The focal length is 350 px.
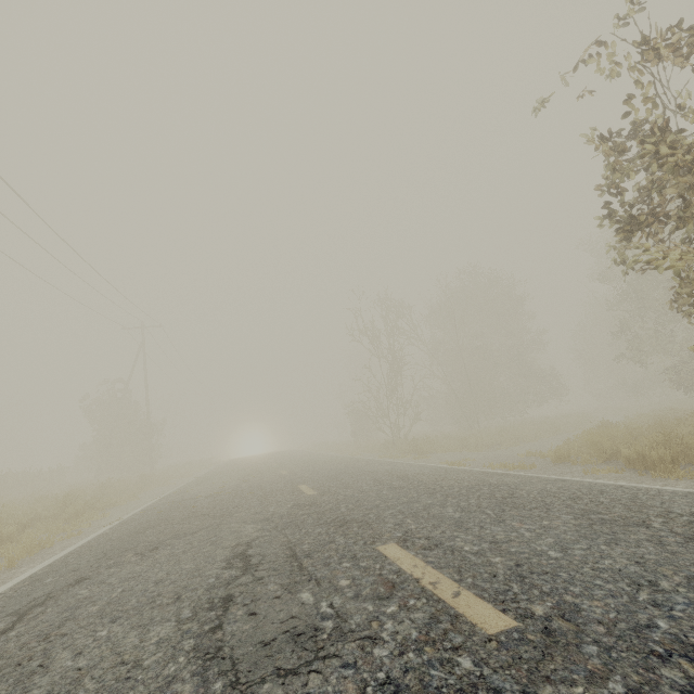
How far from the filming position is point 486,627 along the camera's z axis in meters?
1.66

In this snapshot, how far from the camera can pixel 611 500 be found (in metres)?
3.67

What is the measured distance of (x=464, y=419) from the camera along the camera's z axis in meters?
25.1

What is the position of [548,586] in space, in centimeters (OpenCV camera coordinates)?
(114, 136, 197)

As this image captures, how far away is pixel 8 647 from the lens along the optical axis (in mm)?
2230

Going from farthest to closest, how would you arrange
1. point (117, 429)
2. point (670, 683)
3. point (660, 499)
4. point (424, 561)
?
point (117, 429) > point (660, 499) > point (424, 561) > point (670, 683)

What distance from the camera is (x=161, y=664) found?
1.75 meters

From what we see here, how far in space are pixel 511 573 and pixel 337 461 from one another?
12.0 metres

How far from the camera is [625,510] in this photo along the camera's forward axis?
3.26 meters

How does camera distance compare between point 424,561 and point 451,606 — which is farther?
point 424,561

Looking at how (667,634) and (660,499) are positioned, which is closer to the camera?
(667,634)

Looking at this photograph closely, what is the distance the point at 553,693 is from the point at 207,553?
3.28 meters

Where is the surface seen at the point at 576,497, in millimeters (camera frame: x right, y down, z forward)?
(2619, 1715, 3963)

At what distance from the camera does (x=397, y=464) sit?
10.1 metres

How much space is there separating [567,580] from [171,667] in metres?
2.17

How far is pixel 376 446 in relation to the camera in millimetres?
20750

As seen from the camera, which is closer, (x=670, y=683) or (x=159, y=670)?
(x=670, y=683)

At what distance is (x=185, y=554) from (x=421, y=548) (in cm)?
250

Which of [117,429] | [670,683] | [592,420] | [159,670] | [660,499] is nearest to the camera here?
[670,683]

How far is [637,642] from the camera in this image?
1427 mm

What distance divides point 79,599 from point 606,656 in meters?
3.69

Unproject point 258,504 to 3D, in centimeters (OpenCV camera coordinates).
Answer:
(-152, 271, 595)
